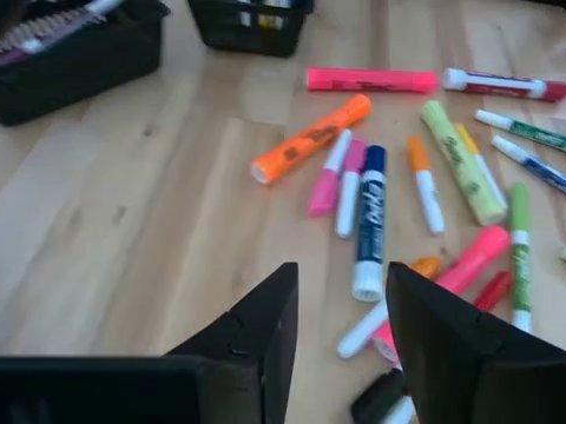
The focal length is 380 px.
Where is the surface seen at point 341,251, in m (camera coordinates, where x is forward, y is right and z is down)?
(0.246, 0.038, 0.026)

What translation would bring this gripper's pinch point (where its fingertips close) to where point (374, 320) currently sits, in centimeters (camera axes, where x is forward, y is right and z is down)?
(10.1, 3.3, 4.1)

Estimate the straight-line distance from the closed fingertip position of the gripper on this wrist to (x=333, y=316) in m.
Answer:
0.120

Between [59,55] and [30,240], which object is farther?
[59,55]

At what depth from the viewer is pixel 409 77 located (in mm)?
332

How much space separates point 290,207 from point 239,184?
0.040m

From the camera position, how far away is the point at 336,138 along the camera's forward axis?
30.2cm

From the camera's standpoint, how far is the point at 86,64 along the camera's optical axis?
0.950 feet

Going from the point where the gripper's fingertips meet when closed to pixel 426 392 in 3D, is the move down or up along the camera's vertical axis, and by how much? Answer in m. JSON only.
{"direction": "down", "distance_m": 0.018}

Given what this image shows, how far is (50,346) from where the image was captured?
20.7cm

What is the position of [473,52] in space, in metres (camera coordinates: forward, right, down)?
(0.388, 0.201, -0.168)

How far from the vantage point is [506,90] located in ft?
1.109

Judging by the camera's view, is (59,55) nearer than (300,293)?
No

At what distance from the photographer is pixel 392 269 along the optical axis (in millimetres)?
101

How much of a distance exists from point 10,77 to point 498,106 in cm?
38.4

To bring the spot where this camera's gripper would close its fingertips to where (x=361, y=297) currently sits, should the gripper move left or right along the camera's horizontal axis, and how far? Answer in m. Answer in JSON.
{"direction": "right", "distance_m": 0.028}

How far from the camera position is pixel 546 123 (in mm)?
329

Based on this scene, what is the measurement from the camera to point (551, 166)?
0.976 ft

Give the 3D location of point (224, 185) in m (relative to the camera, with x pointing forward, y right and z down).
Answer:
(0.272, -0.040, -0.019)

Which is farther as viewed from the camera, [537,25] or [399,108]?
[537,25]

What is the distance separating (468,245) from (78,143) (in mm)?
287

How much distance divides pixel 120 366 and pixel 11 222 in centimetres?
26.2

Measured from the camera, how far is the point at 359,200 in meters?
0.262

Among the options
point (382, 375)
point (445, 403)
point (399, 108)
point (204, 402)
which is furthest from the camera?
point (399, 108)

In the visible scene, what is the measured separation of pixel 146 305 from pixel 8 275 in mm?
82

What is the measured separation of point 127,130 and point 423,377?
28.2 centimetres

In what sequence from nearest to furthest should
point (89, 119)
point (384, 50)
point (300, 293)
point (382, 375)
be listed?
point (382, 375) → point (300, 293) → point (89, 119) → point (384, 50)
